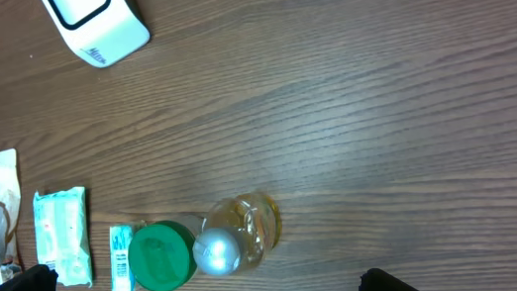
With x counting up from the image's left edge, would assigning the teal packet at pixel (58, 207)'s x to the green-lidded jar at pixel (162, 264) by mistake give an x that is too large or too small?
too small

Suppose a cable pulls the small packet at pixel (121, 232) and the bottle at pixel (240, 236) toward the lens at the same speed. Does the small packet at pixel (121, 232) arrive first?
no

If a strip of tape covers one side edge of the picture far enough to hide the green-lidded jar but not the teal packet at pixel (58, 207), which edge is it on: left or right?
right

Would the camera flash's light be weaker by the time it reached the small packet at pixel (121, 232) than at the bottle at pixel (240, 236)?
yes

To drag a selection box from the center of the teal packet at pixel (58, 207) to the center of the green-lidded jar in top-origin pixel coordinates, would the y displacement be positive or negative?
positive

